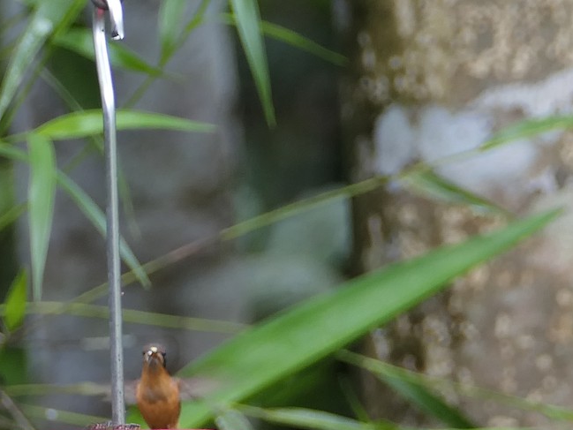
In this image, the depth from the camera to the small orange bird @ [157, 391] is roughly 0.735 metres.
